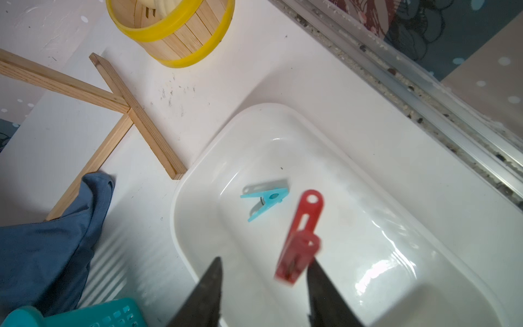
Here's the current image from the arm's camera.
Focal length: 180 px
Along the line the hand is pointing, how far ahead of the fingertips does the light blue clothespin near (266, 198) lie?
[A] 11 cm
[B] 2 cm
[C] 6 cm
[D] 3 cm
[A] 11 cm
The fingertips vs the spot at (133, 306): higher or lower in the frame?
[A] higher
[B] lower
[A] higher
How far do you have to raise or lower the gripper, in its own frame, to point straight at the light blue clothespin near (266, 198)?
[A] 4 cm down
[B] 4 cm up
[A] 4 cm down
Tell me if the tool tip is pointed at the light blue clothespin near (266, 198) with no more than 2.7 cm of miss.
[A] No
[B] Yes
[A] No
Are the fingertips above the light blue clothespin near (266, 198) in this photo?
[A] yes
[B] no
[B] no
